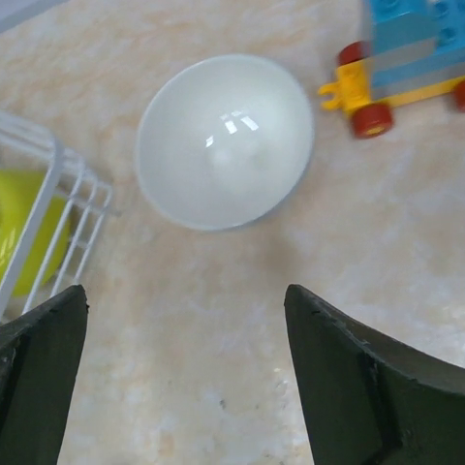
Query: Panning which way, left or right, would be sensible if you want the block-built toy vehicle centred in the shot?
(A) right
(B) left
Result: A
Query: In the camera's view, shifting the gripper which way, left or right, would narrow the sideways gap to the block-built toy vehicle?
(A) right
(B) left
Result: A
